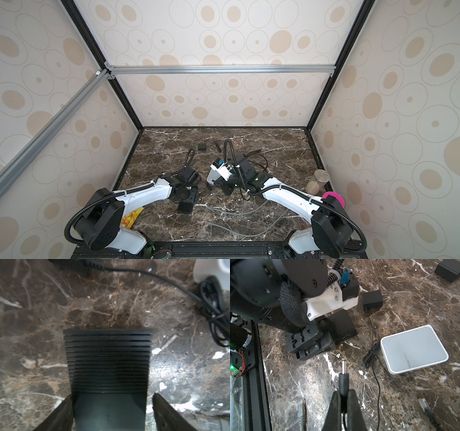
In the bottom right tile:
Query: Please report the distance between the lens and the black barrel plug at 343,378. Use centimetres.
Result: 9 cm.
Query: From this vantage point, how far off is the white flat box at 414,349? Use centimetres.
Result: 22 cm.
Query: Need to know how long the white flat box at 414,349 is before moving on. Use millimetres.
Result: 107 mm.
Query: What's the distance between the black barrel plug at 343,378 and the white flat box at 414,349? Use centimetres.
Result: 19 cm.
